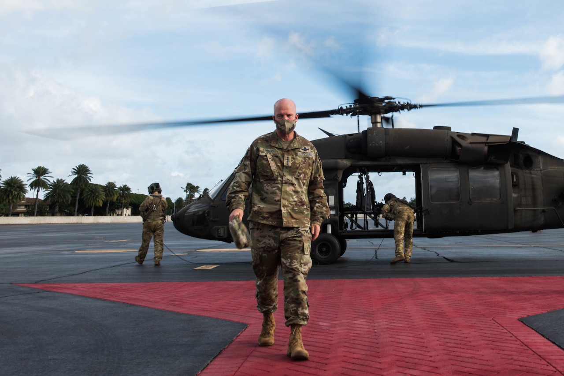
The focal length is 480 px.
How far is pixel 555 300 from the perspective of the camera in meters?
5.73

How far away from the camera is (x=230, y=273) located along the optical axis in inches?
369

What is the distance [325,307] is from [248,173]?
90.6 inches

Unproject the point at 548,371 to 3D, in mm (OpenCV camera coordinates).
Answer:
(1760, 1212, 3152)

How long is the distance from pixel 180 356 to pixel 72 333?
1.43 m

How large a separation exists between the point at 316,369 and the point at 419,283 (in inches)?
179

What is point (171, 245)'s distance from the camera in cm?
1998

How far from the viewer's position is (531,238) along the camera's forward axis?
1998cm

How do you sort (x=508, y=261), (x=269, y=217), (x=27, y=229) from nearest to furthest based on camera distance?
1. (x=269, y=217)
2. (x=508, y=261)
3. (x=27, y=229)

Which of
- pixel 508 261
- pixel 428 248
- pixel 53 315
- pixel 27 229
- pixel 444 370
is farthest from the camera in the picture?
pixel 27 229

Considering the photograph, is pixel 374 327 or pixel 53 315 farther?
pixel 53 315

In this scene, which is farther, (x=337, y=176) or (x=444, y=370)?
(x=337, y=176)

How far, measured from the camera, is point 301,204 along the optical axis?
3.99 metres

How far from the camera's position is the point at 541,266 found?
9.36m

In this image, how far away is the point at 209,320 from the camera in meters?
4.98

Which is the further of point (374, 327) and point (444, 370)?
point (374, 327)

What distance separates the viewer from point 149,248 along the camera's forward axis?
18.9 metres

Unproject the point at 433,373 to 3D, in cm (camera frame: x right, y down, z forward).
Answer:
(101, 124, 319)

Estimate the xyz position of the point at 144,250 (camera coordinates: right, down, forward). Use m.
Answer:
(-3.35, 1.52, 11.63)

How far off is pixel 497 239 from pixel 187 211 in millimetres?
13787

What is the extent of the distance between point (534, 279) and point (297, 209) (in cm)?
551

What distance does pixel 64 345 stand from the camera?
13.4 feet

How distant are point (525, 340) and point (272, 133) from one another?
2713 mm
